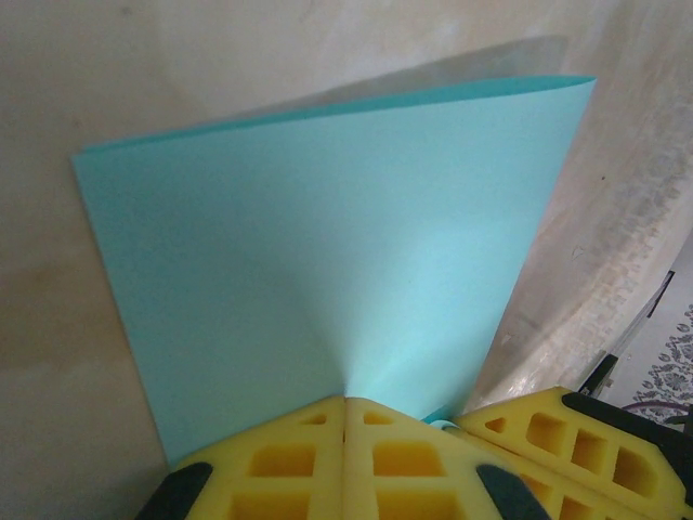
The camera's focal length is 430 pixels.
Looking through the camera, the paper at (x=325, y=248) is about 6.4 cm away.
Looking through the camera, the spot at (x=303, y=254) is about 6.2 cm away.
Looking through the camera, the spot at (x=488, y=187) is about 8.4 cm away.
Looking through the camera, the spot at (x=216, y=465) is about 6.3 cm away.
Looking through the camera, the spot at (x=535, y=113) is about 8.1 cm away.
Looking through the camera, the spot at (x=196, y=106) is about 4.5 cm away.
